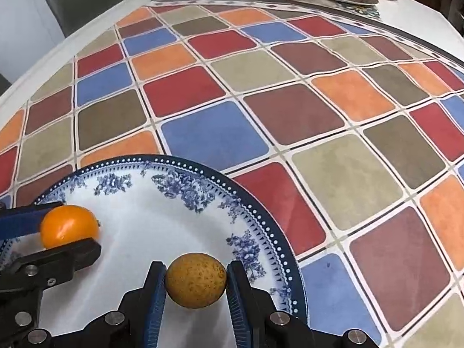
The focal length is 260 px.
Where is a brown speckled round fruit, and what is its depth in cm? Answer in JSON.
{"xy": [195, 280], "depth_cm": 10.2}
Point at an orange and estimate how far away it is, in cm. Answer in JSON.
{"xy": [68, 225], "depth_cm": 14.0}
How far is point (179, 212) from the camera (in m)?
0.163
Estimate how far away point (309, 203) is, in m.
0.159
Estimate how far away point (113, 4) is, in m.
0.589
